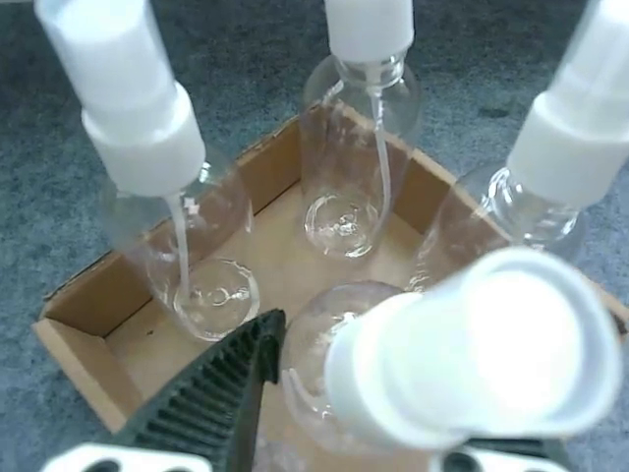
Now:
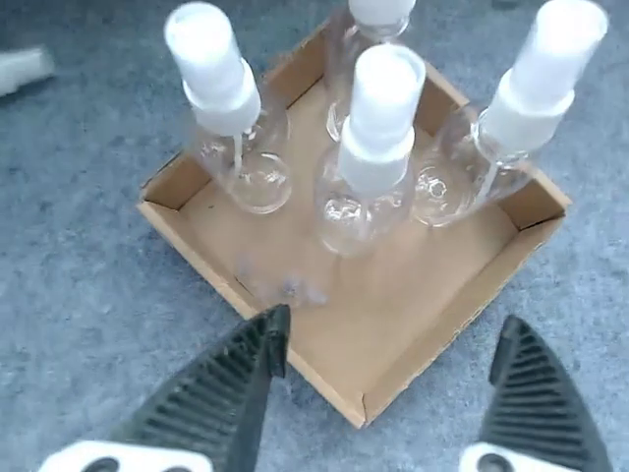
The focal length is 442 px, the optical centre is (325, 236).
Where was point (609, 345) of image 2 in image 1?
out of view
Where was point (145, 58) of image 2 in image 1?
[94, 161]
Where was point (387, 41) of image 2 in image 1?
[377, 95]
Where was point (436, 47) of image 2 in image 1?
[426, 153]
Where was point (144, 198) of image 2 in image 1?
[47, 314]
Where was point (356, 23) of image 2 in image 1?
[341, 73]
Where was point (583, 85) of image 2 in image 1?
hidden
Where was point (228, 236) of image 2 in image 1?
[168, 374]
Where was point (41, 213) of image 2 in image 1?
out of view
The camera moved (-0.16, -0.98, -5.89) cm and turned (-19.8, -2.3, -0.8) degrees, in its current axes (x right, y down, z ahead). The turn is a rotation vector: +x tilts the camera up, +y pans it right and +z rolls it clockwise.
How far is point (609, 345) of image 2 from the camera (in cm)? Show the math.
Same point in image 1: out of view, so can't triangulate
Depth ≈ 25.1 cm
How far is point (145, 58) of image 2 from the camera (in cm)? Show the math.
Same point in image 1: (94, 161)
Lens distortion: small
Without the rotation = (94, 161) rotated by (19.8, 2.3, 0.8) degrees = (90, -13)
Shift in y = -13 - 58 = -71 px
Pixels from centre = -13 - 236 = -249 px
Depth = (focal length * move down - pixels from centre * move ahead) / shift = (442 * (-0.98) - (-249) * (-5.89)) / (-71) = (-433.16 - 1466.61) / (-71) = -1899.77 / (-71) = 26.8 cm
